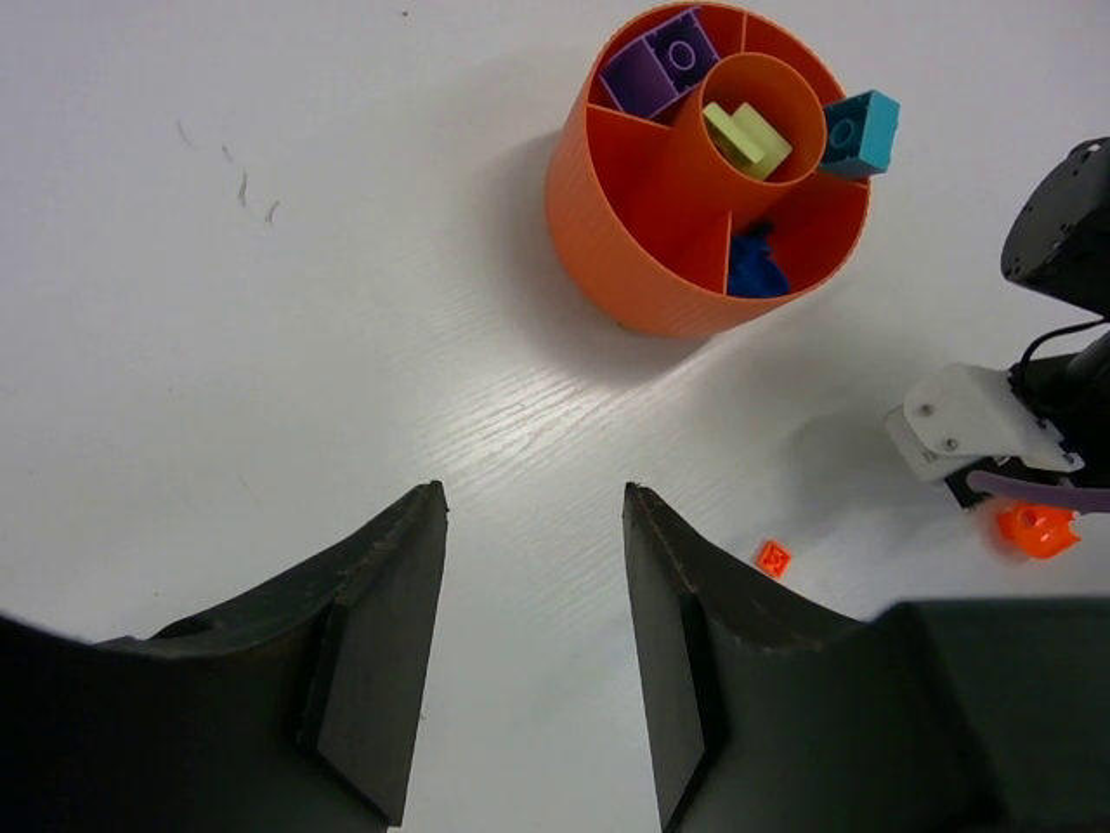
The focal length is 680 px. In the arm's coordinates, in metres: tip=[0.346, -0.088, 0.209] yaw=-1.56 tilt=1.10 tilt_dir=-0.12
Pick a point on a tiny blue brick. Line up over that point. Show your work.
Tiny blue brick: at (861, 122)
Spot straight below the gripper: (450, 538)
Gap right in the picture ≈ 0.168 m
Gap up in the picture ≈ 0.178 m
Picture right, in the arm's axes = (cos(yaw), sin(yaw)) = (cos(-1.56), sin(-1.56)) = (0.011, -1.000)
Picture up, in the arm's axes = (-sin(yaw), cos(yaw)) = (1.000, 0.011)
Move = gap right × picture right + gap up × picture up = 0.168 × (0.011, -1.000) + 0.178 × (1.000, 0.011) = (0.180, -0.166) m
New position = tip + move = (0.346, -0.088) + (0.180, -0.166) = (0.526, -0.254) m
Distance to move = √(0.180² + (-0.166)²) = 0.245 m
Lined up before moving (within 0.02 m)? 0.245 ≥ 0.02, so no
